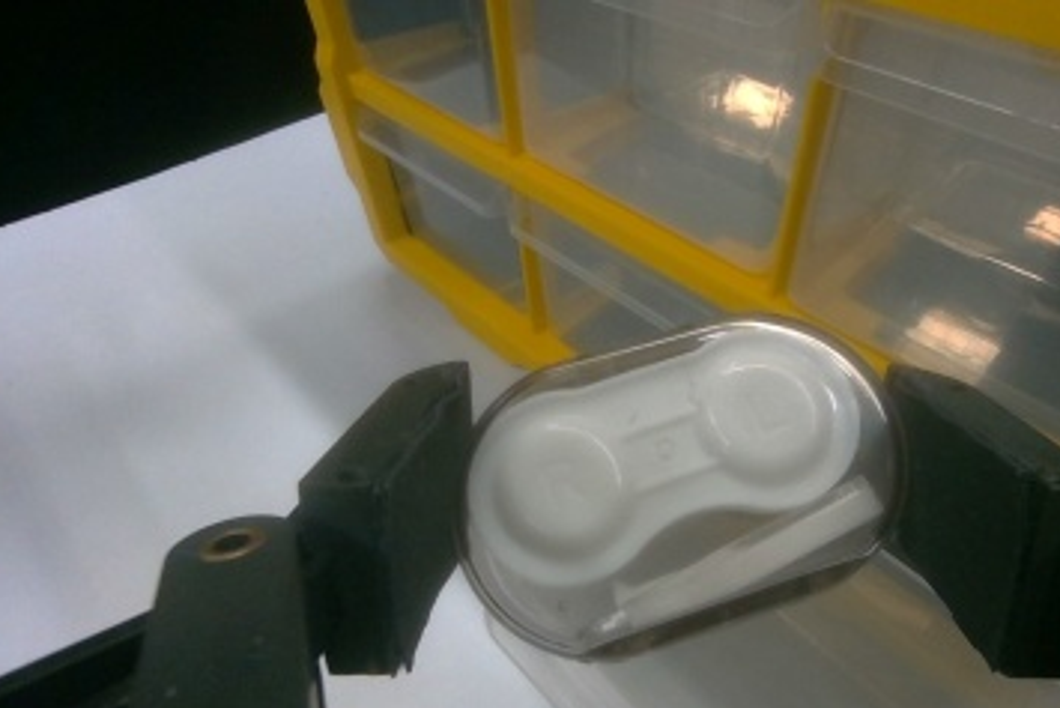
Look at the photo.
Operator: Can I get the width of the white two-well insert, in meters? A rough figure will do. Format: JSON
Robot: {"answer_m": 0.03}
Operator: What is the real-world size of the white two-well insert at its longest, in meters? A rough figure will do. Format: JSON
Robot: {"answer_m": 0.05}
